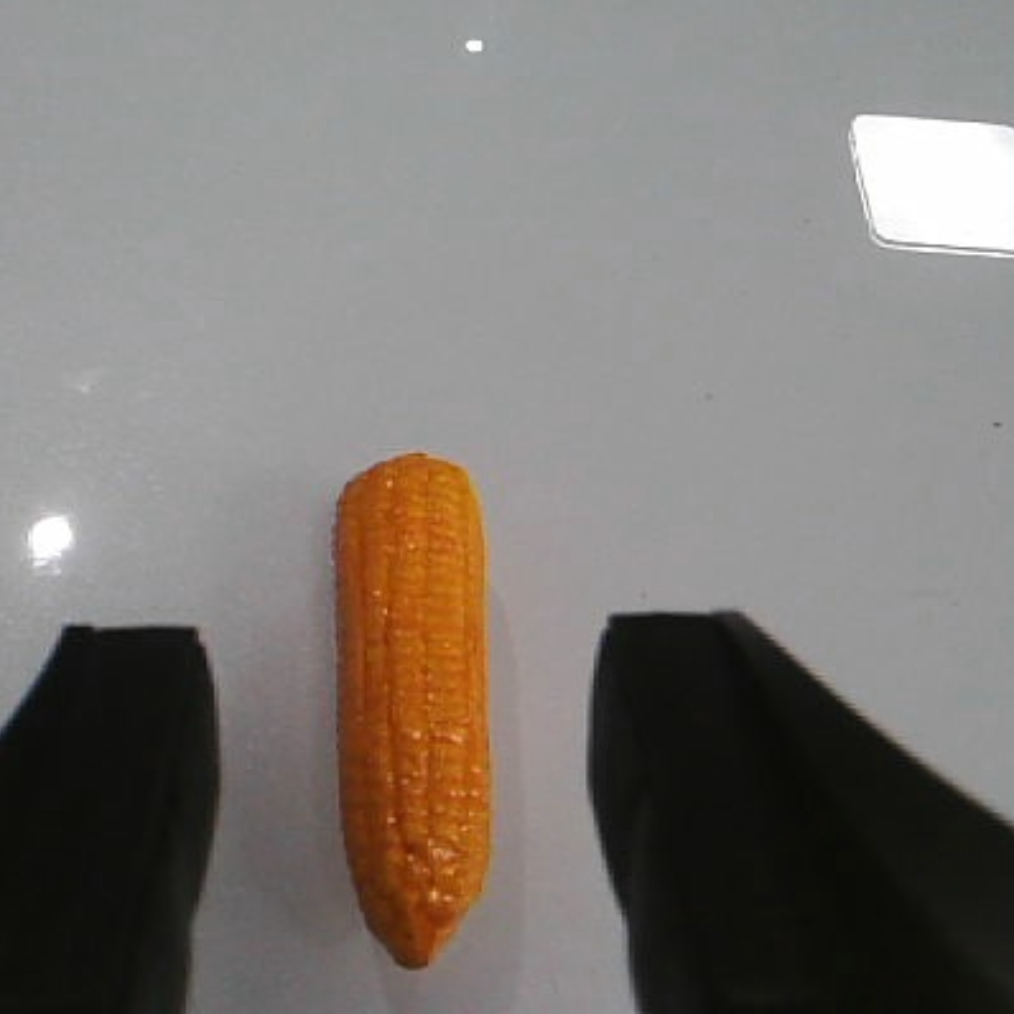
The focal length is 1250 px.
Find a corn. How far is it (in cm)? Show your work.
Location: (414, 650)
Edge pixels: (407, 454), (419, 966)
Apparent size = sqrt((419 - 407)**2 + (966 - 454)**2) = 512 px
Actual size ~ 13.5 cm
Depth = focal length * actual size / apparent size = 1250 * 13.5 / 512 = 33.0 cm
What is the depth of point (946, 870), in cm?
7.9
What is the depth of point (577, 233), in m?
0.485
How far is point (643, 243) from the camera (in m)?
0.483
